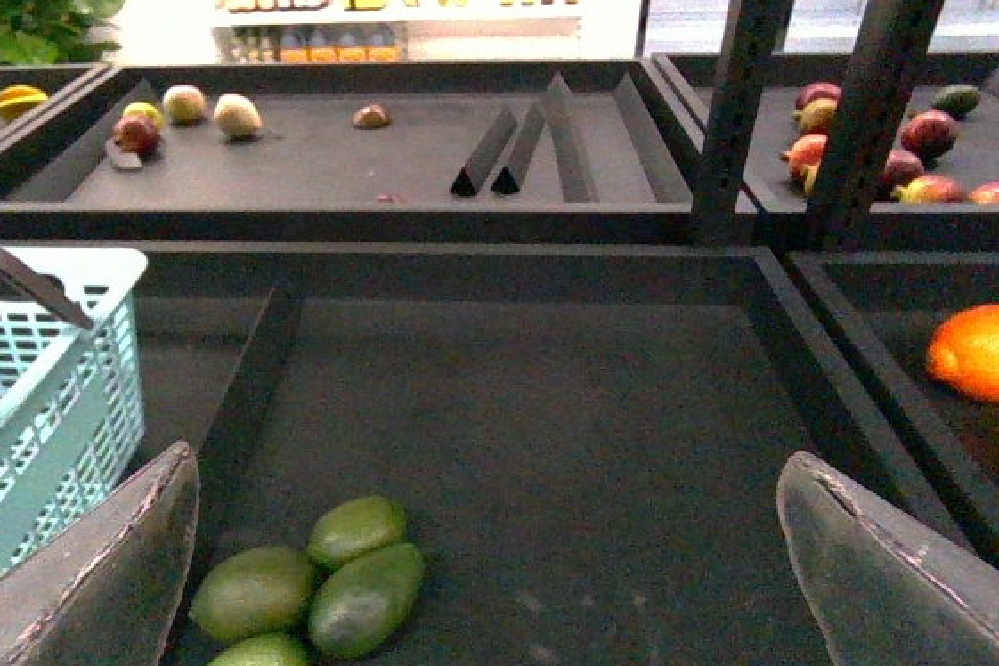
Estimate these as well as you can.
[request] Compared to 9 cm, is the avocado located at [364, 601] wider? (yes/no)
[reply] No.
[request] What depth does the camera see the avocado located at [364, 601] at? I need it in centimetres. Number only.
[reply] 49.9
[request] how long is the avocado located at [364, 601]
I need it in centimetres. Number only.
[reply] 10.2
